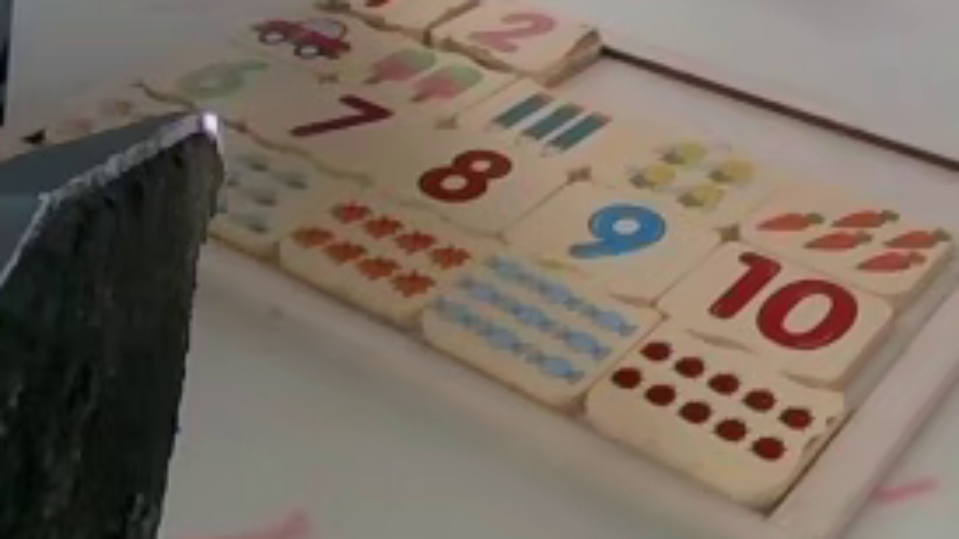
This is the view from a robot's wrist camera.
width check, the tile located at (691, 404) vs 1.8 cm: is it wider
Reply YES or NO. YES
